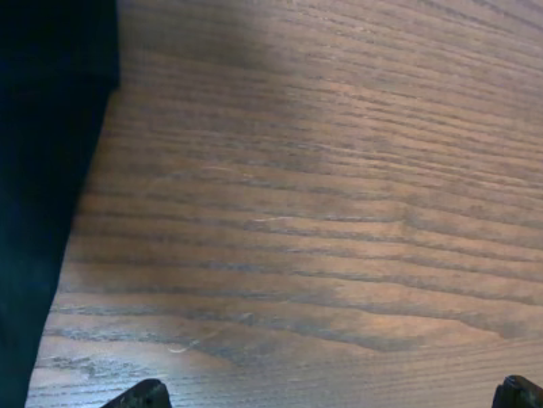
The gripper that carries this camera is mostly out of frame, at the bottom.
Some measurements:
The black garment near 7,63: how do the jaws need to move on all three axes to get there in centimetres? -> 13 left, 6 up, 11 forward
